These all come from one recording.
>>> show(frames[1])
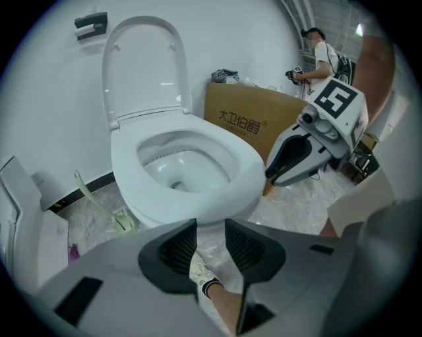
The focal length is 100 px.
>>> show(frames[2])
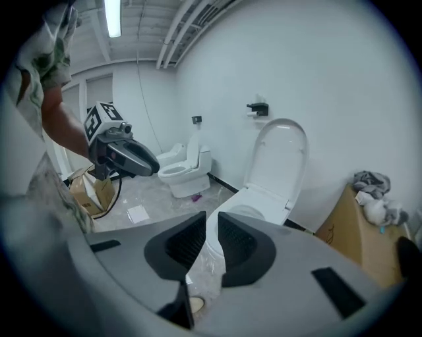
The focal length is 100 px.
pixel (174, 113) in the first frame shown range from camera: 43.5 cm.
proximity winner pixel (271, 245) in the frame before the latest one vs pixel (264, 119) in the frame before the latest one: Pixel (271, 245) in the frame before the latest one.
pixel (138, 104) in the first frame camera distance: 33.2 cm.
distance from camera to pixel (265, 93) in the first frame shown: 43.4 cm.
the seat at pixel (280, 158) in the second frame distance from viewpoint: 58.9 cm.
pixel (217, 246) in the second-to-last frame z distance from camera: 45.2 cm.
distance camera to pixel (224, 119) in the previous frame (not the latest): 73.3 cm.
